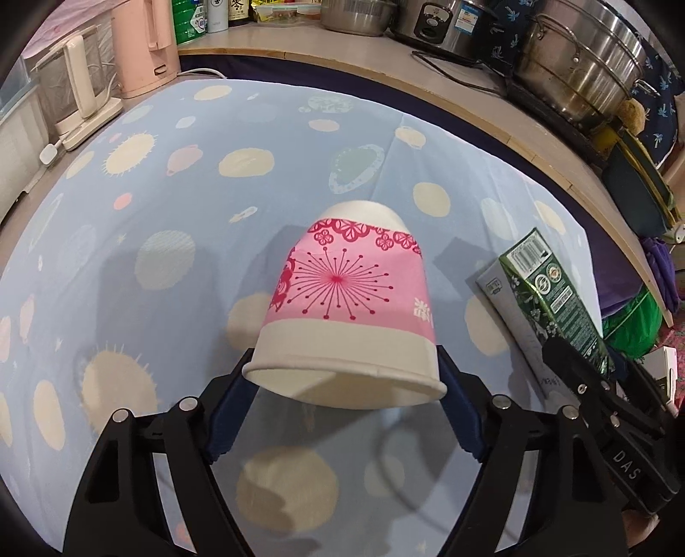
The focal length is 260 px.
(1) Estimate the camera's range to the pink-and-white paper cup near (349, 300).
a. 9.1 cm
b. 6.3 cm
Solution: a.
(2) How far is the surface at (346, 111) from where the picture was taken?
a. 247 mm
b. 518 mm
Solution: a.
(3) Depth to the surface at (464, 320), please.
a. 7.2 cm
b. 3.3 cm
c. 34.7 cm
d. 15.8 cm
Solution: d.
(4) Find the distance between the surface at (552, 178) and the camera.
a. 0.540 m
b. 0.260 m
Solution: b.
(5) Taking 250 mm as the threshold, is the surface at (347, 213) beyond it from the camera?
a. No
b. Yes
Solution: a.
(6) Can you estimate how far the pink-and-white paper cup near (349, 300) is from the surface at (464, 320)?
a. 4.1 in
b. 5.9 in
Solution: a.
